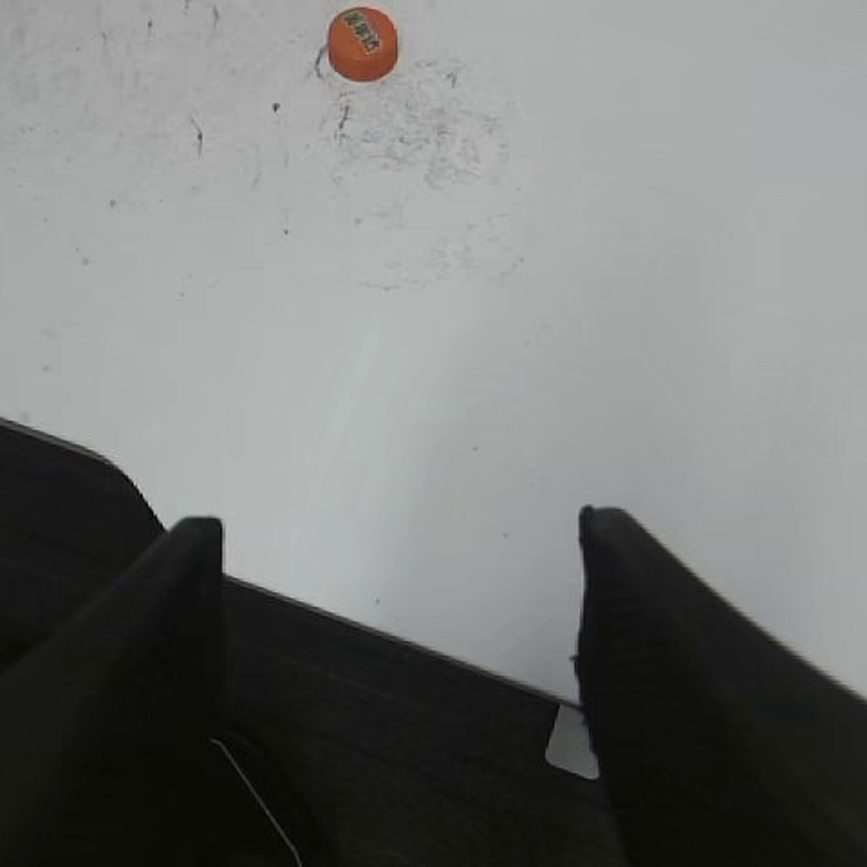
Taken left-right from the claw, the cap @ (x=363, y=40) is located 1.0 cm to the left.
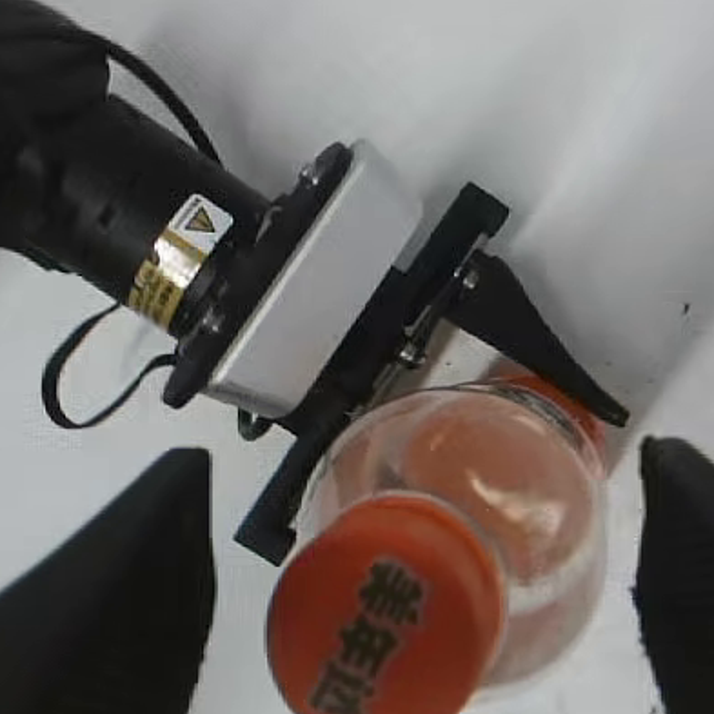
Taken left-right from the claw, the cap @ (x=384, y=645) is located 0.5 cm to the left.
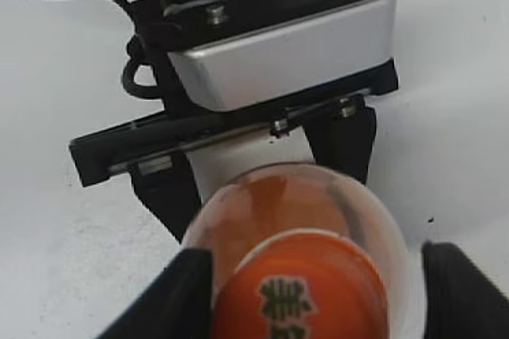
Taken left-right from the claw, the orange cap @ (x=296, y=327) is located 0.4 cm to the left.
